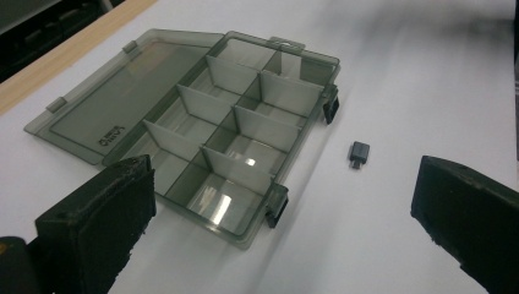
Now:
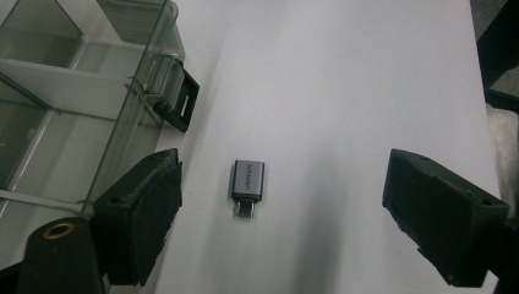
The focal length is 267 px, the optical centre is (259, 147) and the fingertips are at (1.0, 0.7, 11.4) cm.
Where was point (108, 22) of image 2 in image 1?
[298, 69]
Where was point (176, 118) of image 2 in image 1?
[330, 114]
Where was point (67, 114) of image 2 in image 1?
[269, 106]
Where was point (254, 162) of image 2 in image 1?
[364, 144]
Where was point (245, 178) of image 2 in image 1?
[359, 149]
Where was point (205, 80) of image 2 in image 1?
[341, 103]
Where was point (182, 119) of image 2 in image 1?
[330, 117]
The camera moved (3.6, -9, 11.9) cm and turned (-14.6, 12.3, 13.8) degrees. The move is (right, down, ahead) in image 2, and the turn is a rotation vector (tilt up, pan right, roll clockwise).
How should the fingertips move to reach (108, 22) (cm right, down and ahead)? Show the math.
Same point in image 1: (298, 69)
Lens distortion: small
Without the rotation = (298, 69) rotated by (14.6, -12.3, -13.8) degrees = (211, -13)
Disparity in x = 211 − 108 = 103 px
Pixels from centre = 211 − 259 = -48 px
Depth = (focal length × move right − pixels from centre × move ahead) / disparity = (267 × 3.6 − (-48) × 11.9) / 103 = (961.2 − (-571.2)) / 103 = 1532.4 / 103 = 14.9 cm
Right of the camera ≈ -8.6 cm
Down from the camera ≈ -7.0 cm
Offset = (right, down, depth) − fingertips = (-8.6, -7.0, 14.9) − (1.0, 0.7, 11.4) = (-9.6, -7.7, 3.5) cm
Is that point where the fingertips would close? no
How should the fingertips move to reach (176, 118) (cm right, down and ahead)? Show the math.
Same point in image 1: (330, 114)
Lens distortion: small
Without the rotation = (330, 114) rotated by (14.6, -12.3, -13.8) degrees = (256, 33)
Disparity in y = 33 − 118 = -85 px
Pixels from centre = 33 − 147 = -114 px
Depth = (focal length × move down − pixels from centre × move ahead) / disparity = (267 × (-9) − (-114) × 11.9) / (-85) = (-2403 − (-1356.6)) / (-85) = -1046.4 / (-85) = 12.3 cm
Right of the camera = (x − centre x) × depth / focal length = (176 − 259) × 12.3 / 267 = -3.8 cm
Down from the camera = (y − centre y) × depth / focal length = (118 − 147) × 12.3 / 267 = -1.3 cm
Offset = (right, down, depth) − fingertips = (-3.8, -1.3, 12.3) − (1.0, 0.7, 11.4) = (-4.8, -2.0, 0.9) cm
Is that point where the fingertips would close? maybe
